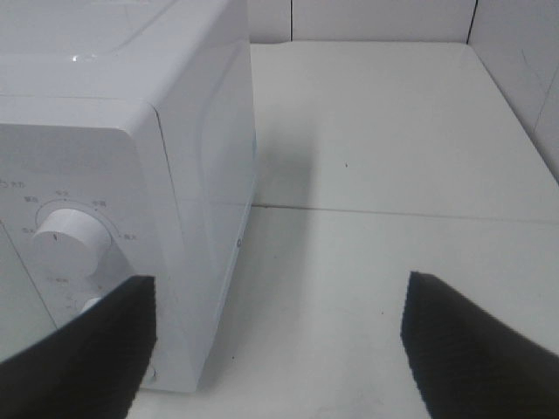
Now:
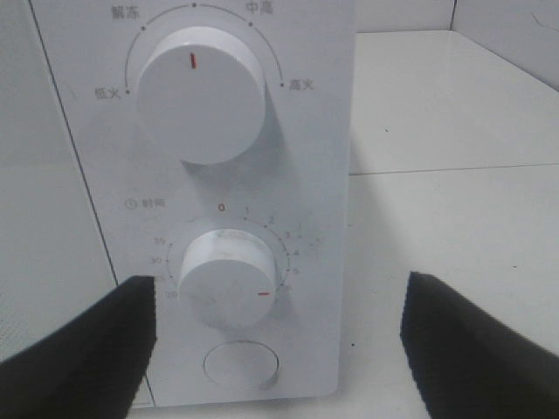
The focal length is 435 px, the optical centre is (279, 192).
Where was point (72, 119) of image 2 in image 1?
[10, 242]
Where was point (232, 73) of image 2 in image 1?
[74, 247]
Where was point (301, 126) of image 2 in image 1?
[133, 258]
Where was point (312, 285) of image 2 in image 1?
[164, 333]
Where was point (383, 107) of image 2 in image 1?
[357, 137]
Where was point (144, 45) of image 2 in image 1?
[40, 216]
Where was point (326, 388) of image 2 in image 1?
[191, 389]
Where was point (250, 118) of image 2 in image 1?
[88, 265]
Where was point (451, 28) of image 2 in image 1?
[467, 40]
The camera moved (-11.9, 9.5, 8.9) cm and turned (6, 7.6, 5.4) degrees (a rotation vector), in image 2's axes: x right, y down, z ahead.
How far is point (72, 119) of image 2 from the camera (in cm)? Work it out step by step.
Match in image 1: (10, 242)
Lens distortion: small
Corrected for the turn = (10, 242) rotated by (-6, -7.6, -5.4) degrees = (-76, 328)
Parallax in y = 328 - 119 = 209 px
Pixels from centre = 328 - 192 = 136 px
Depth = (focal length * move down - pixels from centre * move ahead) / parallax = (435 * 9.5 - 136 * 8.9) / 209 = (4132.5 - 1210.4) / 209 = 2922.1 / 209 = 14.0 cm
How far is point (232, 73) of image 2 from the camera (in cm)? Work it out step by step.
Match in image 1: (74, 247)
Lens distortion: small
Corrected for the turn = (74, 247) rotated by (-6, -7.6, -5.4) degrees = (2, 324)
Parallax in y = 324 - 73 = 251 px
Pixels from centre = 324 - 192 = 132 px
Depth = (focal length * move down - pixels from centre * move ahead) / parallax = (435 * 9.5 - 132 * 8.9) / 251 = (4132.5 - 1174.8) / 251 = 2957.7 / 251 = 11.8 cm
